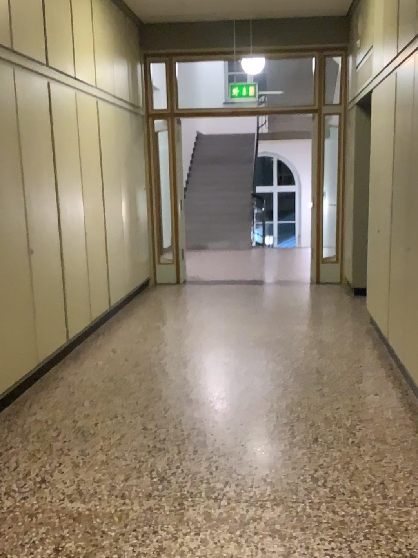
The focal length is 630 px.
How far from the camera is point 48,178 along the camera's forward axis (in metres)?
4.76

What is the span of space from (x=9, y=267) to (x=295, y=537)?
8.38ft

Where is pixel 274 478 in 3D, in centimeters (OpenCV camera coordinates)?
(32, 97, 302)

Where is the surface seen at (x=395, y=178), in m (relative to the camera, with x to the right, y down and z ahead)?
(1.33, -0.72, 4.47)

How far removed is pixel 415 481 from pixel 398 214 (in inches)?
79.3

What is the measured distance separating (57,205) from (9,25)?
1.33m

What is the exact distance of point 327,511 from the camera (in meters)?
2.71

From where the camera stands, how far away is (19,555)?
2.46 m

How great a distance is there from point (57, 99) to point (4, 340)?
202cm

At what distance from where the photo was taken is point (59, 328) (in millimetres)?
4994

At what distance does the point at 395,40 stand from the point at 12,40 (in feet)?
8.54

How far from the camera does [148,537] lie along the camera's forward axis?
2.56 m

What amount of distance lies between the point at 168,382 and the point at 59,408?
812mm

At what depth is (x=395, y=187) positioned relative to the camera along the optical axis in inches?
176

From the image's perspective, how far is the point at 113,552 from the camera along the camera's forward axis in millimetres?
2465

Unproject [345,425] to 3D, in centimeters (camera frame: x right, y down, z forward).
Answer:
(79, 85, 361)

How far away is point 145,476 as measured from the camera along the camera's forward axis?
10.1 feet

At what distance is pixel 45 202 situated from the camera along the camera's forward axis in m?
4.70
